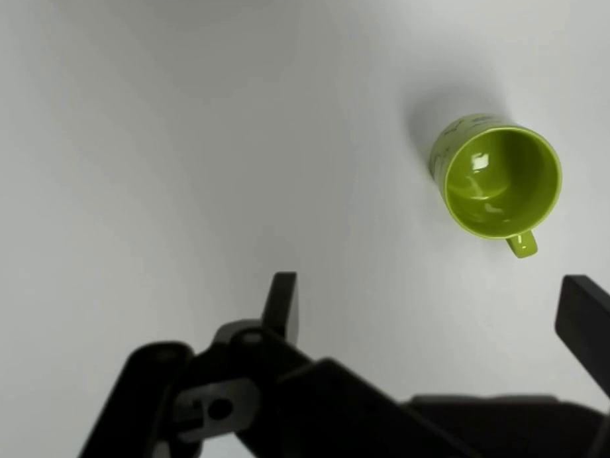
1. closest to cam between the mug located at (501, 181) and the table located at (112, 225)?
mug
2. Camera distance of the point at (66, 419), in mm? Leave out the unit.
603
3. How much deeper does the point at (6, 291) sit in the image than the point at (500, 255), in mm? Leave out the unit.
83
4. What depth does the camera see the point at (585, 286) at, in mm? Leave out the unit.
139
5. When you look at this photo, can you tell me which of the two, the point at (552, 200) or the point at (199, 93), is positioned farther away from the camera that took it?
point at (199, 93)
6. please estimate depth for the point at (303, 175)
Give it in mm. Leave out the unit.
462
